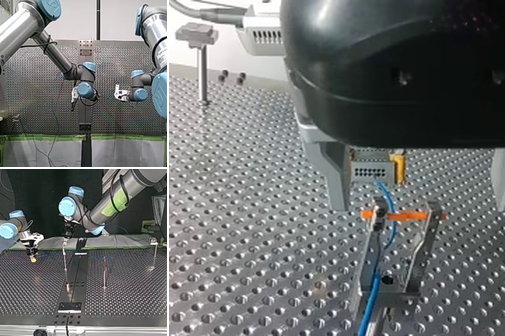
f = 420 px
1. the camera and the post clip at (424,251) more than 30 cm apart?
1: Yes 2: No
2
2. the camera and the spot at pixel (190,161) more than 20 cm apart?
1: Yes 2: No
1
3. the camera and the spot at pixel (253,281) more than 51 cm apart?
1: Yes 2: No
2
